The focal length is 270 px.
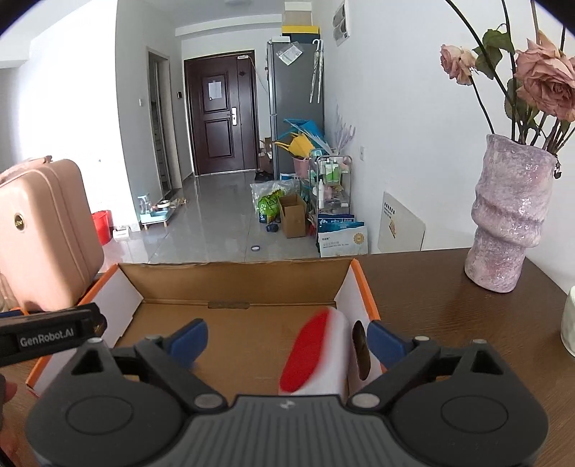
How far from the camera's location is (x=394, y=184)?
3.879 ft

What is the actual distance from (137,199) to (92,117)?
3.442ft

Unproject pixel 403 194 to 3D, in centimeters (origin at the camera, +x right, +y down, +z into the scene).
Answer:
(51.9, -29.7, 111.2)

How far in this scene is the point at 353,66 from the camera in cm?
142.3

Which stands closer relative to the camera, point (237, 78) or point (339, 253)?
point (339, 253)

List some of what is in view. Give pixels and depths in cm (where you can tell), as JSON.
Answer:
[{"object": "vase", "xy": [510, 219], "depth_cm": 27.9}, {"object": "tabletop", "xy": [467, 323], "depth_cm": 29.9}, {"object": "box", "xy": [363, 287], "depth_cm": 26.6}, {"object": "blurred red-and-white brush", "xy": [316, 356]}]

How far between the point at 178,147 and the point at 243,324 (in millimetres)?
3953

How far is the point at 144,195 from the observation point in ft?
8.536

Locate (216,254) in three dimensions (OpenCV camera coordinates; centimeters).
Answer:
(-56.4, -4.3, 206.0)

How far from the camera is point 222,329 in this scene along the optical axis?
0.318 meters

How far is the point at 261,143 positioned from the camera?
13.555 feet

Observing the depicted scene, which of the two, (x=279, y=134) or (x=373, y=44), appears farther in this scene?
(x=279, y=134)

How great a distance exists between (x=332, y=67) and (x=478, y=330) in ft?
7.905

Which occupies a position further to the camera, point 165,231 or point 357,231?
point 165,231

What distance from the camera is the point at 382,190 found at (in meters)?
1.331

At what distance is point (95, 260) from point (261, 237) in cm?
188.6

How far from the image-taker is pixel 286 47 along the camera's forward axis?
2074 mm

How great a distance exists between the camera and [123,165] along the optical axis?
6.902 ft
